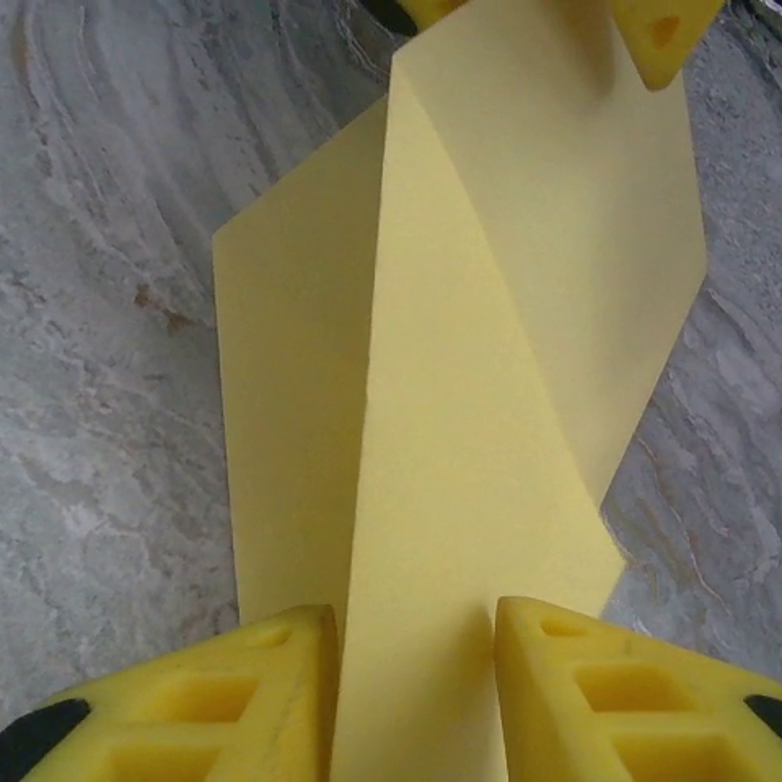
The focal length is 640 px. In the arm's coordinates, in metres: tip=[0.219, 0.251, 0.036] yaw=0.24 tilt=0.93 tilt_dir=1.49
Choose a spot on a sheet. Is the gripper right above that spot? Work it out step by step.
Sheet: pixel (491, 408)
Where the gripper would land: (418, 632)
Error right in the picture ≈ 0.005 m
Error up in the picture ≈ 0.031 m
Picture right, in the arm's axes = (cos(yaw), sin(yaw)) = (cos(0.24), sin(0.24)) = (0.971, 0.238)
Picture up, in the arm's axes = (-sin(yaw), cos(yaw)) = (-0.238, 0.971)
Move = error right * picture right + error up * picture up = 0.005 * (0.971, 0.238) + 0.031 * (-0.238, 0.971) = (-0.003, 0.031) m
Target = tip + move = (0.219, 0.251) + (-0.003, 0.031) = (0.216, 0.282) m
Distance to move = sqrt((-0.003)^2 + 0.031^2) = 0.031 m
Lined up (within 0.02 m)? 0.031 >= 0.02, so no
